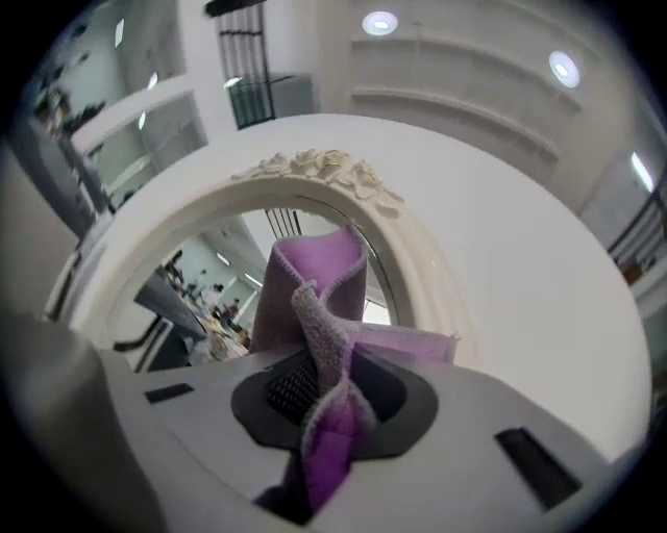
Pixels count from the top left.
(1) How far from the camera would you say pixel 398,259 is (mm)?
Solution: 120 millimetres
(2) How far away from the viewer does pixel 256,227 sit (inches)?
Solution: 103.2 inches
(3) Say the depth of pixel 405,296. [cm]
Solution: 10.5 centimetres
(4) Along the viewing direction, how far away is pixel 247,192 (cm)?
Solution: 24.8 centimetres
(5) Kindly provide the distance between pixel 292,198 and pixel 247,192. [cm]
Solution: 9.1 centimetres
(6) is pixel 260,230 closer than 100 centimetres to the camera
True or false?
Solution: False
